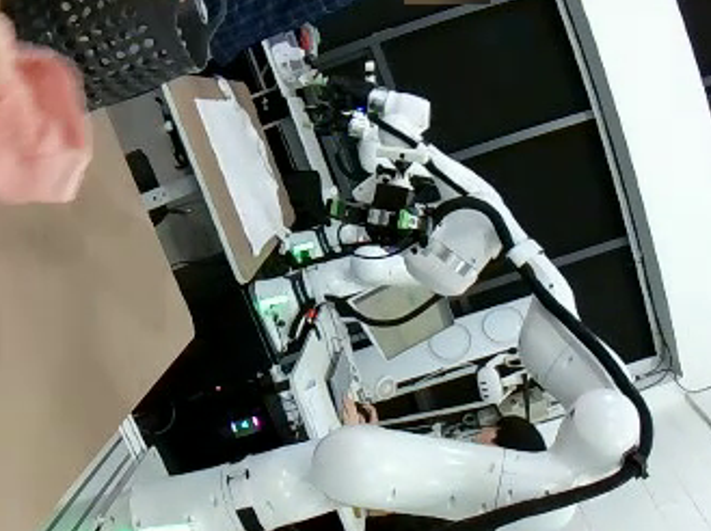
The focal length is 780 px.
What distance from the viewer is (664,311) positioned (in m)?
4.666

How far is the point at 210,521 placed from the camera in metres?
1.023

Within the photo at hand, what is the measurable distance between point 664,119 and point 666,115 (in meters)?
0.029

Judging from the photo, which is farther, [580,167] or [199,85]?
[580,167]

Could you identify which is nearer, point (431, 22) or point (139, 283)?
point (139, 283)

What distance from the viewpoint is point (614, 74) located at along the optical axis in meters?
4.317

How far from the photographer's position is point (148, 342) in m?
1.006

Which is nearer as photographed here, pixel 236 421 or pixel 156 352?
pixel 156 352

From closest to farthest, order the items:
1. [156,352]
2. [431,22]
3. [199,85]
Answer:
[156,352]
[199,85]
[431,22]

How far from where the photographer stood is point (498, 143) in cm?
471.3

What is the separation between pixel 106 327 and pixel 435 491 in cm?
45.7

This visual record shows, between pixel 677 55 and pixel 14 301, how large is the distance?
14.354 ft

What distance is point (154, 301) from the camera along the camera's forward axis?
3.549 feet

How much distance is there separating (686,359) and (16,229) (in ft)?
15.078

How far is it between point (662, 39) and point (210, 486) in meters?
4.120

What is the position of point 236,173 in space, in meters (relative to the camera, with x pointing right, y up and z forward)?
(-0.342, 0.271, 2.259)

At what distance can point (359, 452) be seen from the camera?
3.202 feet

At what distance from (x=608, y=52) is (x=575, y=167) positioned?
773mm

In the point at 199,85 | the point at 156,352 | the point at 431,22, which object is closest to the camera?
the point at 156,352

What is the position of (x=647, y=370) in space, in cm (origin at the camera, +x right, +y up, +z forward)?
(193.0, -65.2, 490.9)

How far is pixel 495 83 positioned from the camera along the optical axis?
15.229ft

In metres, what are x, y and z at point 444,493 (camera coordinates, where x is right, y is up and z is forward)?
(0.114, -0.287, 0.963)

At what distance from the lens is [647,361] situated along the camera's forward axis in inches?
195.23
